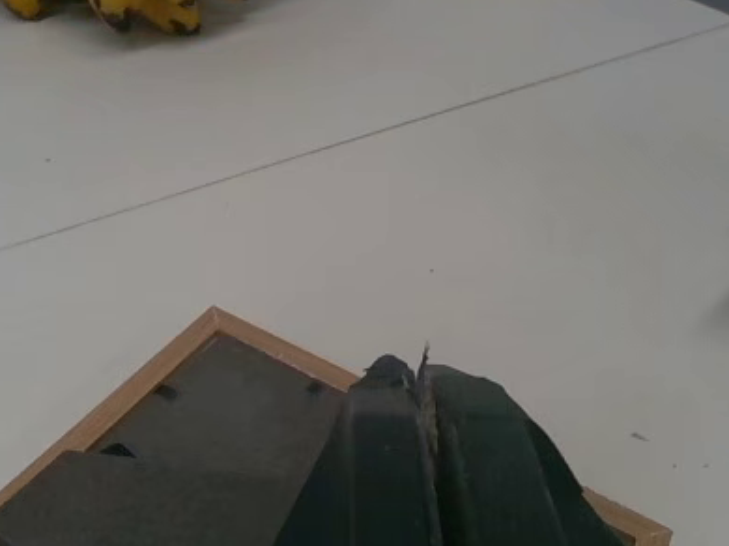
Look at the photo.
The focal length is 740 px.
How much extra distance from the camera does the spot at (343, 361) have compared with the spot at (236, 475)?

approx. 7.8 cm

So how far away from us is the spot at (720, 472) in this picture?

approx. 25.6 cm

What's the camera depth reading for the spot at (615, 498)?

approx. 24.2 cm

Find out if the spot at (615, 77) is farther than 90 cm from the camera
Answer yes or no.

no

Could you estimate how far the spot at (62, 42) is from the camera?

approx. 44.7 cm

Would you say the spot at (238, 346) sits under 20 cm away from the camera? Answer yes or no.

no

